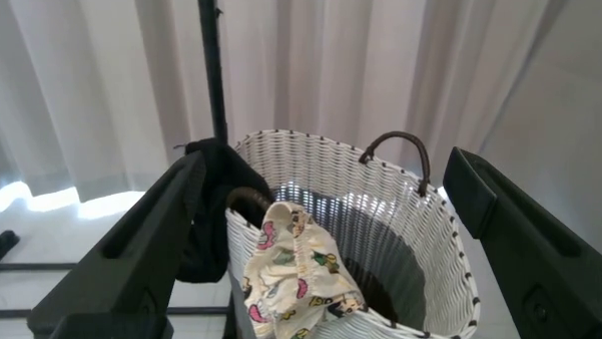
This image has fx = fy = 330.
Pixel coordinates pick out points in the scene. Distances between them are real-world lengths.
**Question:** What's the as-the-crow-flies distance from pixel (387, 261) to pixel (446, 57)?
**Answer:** About 67.4 centimetres.

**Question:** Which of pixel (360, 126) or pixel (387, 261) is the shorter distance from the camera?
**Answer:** That's pixel (387, 261).

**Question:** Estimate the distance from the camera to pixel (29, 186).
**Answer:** Roughly 112.8 centimetres from the viewpoint.

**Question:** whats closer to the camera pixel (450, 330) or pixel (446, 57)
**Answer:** Pixel (450, 330), it seems.

